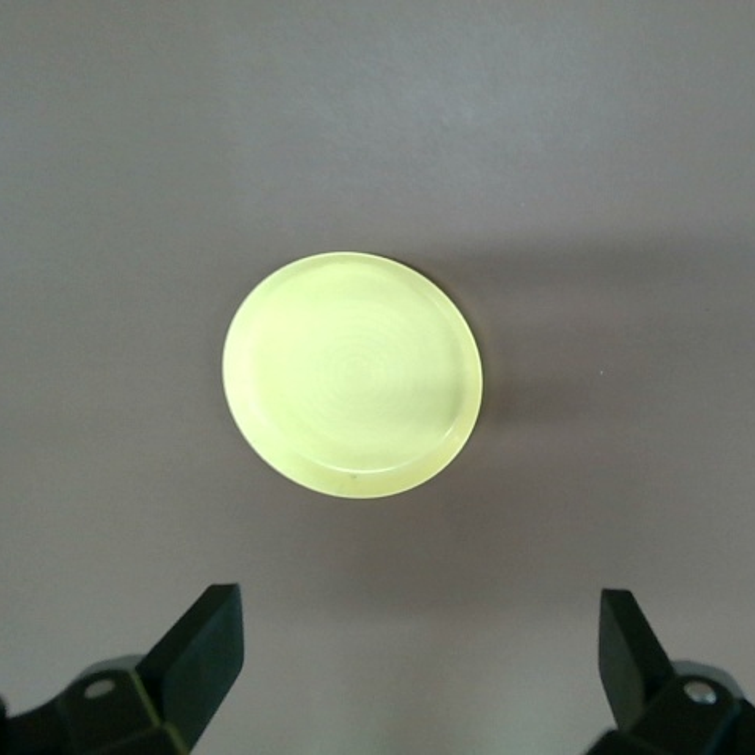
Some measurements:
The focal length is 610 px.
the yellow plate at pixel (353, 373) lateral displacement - 2.8 inches to the left
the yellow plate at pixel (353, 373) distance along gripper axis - 11.6 inches
